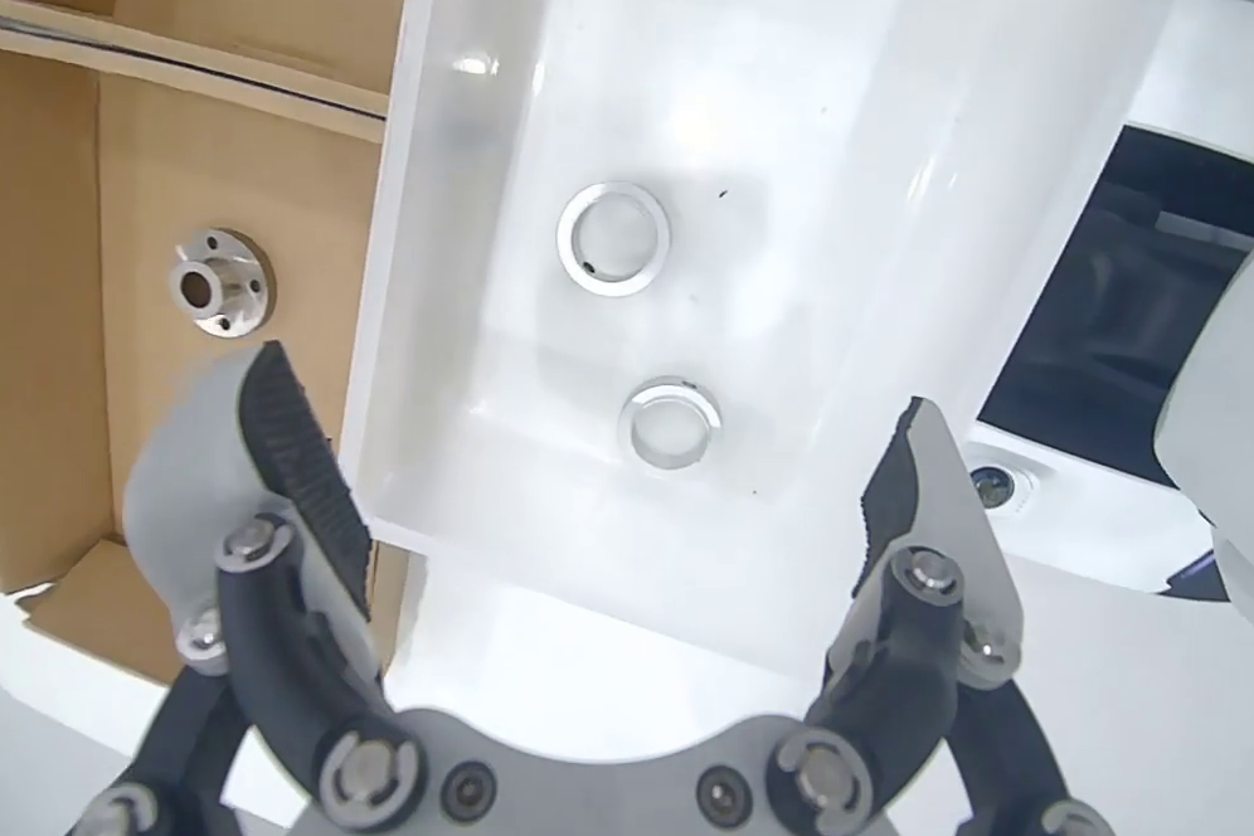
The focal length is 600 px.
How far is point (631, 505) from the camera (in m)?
0.32
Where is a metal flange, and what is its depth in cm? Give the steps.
Position in the image: (223, 283)
Opposite edges: (187, 242), (263, 325)
Span in the image = √((263 - 187)² + (325 - 242)²) = 113 px
True span ≈ 5.7 cm
Distance from the camera = focal length · true span / span in the image = 600 · 5.7 / 113 = 30.3 cm
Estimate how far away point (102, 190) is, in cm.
31.2
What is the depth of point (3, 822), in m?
1.80
